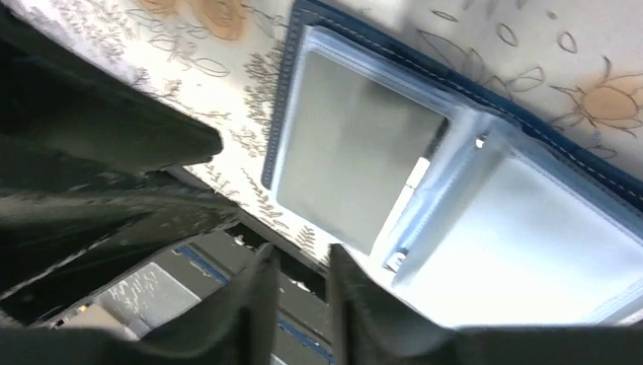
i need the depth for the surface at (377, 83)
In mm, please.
148 mm
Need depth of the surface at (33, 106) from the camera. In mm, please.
134 mm
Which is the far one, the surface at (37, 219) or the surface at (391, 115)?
the surface at (391, 115)
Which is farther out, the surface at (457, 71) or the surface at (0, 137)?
the surface at (457, 71)
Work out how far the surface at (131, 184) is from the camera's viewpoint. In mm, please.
125 mm
